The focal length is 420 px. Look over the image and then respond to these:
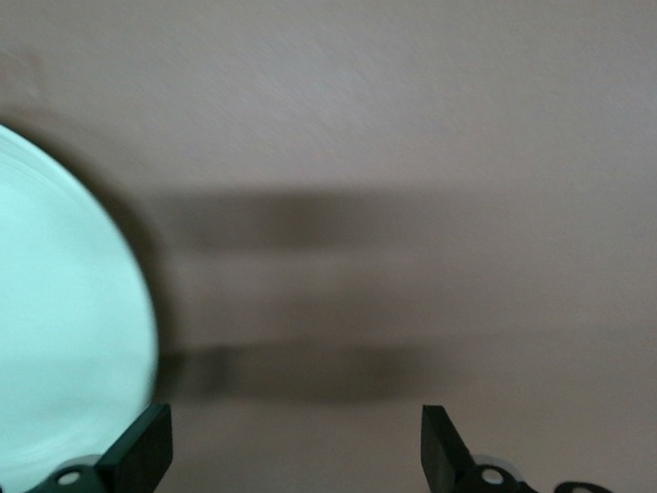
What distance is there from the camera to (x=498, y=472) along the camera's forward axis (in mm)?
103

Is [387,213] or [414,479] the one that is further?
[414,479]

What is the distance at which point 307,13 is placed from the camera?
187mm

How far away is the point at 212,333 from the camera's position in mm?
213

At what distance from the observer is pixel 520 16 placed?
0.194 m

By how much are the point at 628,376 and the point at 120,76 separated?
0.996 ft

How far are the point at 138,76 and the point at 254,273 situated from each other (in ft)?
0.338

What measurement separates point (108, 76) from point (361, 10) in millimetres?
116

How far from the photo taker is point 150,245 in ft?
0.661

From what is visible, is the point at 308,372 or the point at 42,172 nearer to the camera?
the point at 42,172

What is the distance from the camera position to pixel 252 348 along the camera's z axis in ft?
0.709

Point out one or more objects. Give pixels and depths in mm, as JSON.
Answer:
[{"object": "pale green plate", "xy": [49, 315], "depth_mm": 199}]

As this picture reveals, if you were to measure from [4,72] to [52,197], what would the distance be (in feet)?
0.190

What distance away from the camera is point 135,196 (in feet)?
0.645

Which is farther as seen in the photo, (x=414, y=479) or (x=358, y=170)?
(x=414, y=479)

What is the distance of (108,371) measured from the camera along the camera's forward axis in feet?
0.661

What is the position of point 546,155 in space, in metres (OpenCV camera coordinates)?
(0.106, -0.044, 0.207)

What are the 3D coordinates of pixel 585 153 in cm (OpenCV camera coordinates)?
(12.6, -4.6, 20.8)
